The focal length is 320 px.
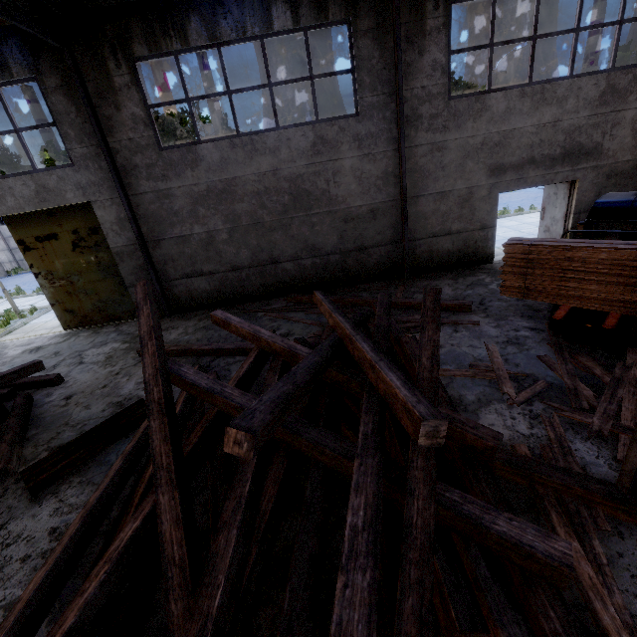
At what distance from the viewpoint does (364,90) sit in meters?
8.44

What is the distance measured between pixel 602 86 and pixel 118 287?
15.4 m

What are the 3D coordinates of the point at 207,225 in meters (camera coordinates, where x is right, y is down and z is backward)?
(-3.37, -2.83, -9.68)

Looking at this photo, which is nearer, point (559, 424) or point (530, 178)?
point (559, 424)

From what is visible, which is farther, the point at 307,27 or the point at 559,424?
the point at 307,27

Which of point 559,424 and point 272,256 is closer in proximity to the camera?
point 559,424

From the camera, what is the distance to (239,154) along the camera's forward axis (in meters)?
8.94

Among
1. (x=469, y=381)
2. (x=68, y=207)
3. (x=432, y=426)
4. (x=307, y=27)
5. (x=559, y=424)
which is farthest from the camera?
(x=68, y=207)

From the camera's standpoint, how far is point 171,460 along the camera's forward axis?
11.1 ft

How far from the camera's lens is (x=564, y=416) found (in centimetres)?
439

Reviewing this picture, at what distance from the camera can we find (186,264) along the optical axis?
1014 centimetres

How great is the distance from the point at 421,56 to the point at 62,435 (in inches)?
464

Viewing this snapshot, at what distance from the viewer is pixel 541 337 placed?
6.30 meters

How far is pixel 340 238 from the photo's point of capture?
32.9ft

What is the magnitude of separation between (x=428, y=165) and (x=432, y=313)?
23.6 feet

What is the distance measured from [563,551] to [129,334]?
10.8m

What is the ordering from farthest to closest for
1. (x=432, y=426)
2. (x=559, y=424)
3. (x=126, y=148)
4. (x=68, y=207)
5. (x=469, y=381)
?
1. (x=68, y=207)
2. (x=126, y=148)
3. (x=469, y=381)
4. (x=559, y=424)
5. (x=432, y=426)

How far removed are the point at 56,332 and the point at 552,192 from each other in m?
17.6

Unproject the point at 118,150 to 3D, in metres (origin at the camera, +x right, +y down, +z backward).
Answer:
(-5.49, -4.62, -8.77)

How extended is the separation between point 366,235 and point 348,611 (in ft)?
30.6

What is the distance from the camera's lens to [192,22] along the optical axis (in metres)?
7.72

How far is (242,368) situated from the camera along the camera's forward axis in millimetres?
5191

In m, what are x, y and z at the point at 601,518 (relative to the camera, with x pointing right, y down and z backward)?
(2.86, 2.02, -3.22)
